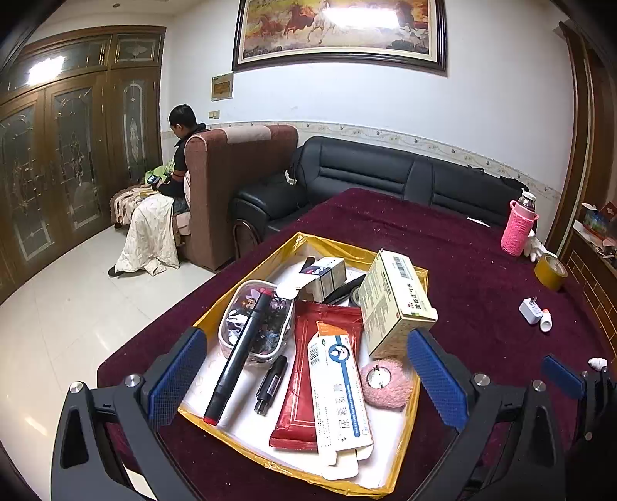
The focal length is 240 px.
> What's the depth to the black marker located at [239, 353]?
19.2 cm
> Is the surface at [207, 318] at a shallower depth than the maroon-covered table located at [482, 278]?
yes
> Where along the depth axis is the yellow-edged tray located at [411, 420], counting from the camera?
15.0 cm
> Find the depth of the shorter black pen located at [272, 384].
20.1 cm
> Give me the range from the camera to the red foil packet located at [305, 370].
20.2 cm
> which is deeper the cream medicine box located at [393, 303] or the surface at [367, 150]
the surface at [367, 150]
